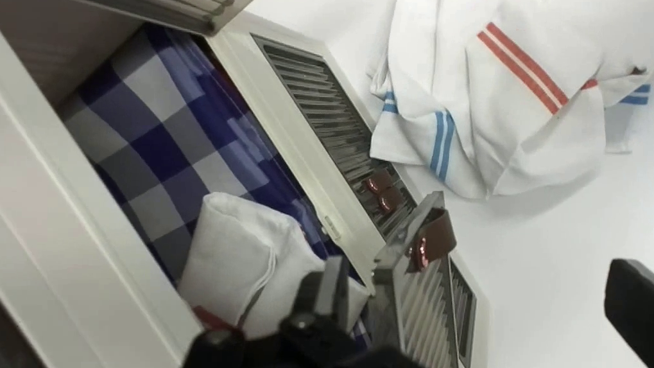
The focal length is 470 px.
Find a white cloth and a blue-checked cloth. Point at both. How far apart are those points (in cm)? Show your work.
White cloth: pixel (250, 260), depth ≈ 37.8 cm
Blue-checked cloth: pixel (168, 133), depth ≈ 39.7 cm
Offset across the image ≈ 12.9 cm
Depth offset = 39.7 − 37.8 = 1.9 cm
Distance = √(offset across the image² + depth offset²) = √(12.9² + 1.9²) = 13.0 cm
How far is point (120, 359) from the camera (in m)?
0.159
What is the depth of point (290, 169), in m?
0.386
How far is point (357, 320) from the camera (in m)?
0.353
